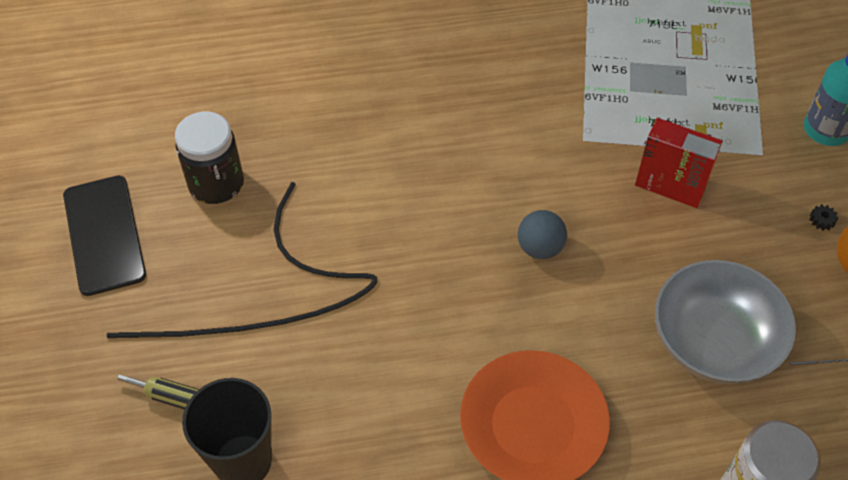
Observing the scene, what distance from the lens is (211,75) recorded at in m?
1.349

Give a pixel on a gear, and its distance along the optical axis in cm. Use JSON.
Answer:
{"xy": [827, 219], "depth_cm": 121.3}

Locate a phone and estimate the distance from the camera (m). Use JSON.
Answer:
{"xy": [103, 235], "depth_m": 1.208}

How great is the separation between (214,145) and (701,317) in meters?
0.549

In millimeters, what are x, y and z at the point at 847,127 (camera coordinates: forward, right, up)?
(1257, 488, 130)

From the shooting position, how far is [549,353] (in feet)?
3.642

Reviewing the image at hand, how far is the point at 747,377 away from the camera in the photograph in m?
1.095

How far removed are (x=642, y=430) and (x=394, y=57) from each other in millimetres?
563

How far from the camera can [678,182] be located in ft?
3.982

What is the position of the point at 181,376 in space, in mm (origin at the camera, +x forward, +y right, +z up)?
(1121, -249, -140)

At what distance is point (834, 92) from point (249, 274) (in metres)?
0.681

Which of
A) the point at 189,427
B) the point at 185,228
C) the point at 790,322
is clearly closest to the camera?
the point at 189,427

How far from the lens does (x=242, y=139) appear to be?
129.3 cm

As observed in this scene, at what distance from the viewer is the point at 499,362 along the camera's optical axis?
1106mm

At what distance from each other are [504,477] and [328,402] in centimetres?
19.6

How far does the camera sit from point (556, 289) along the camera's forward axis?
1.177 metres

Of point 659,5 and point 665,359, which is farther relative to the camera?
point 659,5

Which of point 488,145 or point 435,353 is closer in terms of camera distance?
point 435,353

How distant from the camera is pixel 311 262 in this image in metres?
1.197
